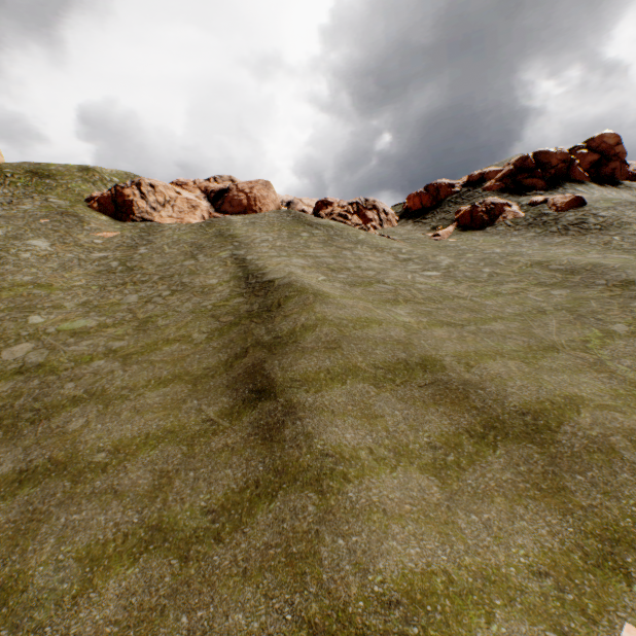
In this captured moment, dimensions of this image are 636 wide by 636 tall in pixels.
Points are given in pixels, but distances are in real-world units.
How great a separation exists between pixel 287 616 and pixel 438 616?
2.47 m

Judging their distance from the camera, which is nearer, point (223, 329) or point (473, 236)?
point (223, 329)

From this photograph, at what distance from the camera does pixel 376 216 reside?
153ft

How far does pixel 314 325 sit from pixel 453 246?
79.8ft

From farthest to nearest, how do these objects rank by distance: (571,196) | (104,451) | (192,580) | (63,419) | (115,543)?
(571,196) → (63,419) → (104,451) → (115,543) → (192,580)

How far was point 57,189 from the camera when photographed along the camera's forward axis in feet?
155

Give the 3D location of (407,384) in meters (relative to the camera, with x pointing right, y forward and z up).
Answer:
(3.06, 11.33, -2.27)

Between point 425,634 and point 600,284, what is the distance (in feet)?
70.5

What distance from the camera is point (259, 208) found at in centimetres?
4422

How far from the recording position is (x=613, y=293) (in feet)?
58.5

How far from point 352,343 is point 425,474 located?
567 centimetres

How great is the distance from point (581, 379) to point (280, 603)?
38.3ft

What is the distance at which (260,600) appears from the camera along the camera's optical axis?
5.90 m

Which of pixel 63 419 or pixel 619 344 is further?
pixel 619 344

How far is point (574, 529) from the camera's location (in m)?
7.05

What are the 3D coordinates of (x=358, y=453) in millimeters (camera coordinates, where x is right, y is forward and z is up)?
(1057, 8585, -3504)

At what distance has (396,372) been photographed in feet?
38.7

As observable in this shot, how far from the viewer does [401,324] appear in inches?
587

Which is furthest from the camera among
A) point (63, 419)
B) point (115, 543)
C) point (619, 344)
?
point (619, 344)

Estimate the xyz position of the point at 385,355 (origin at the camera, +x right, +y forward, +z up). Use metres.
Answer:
(2.57, 12.56, -1.42)

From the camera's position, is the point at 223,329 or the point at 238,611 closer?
the point at 238,611

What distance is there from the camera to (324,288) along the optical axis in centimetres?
1842

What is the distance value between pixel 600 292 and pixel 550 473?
15.1m
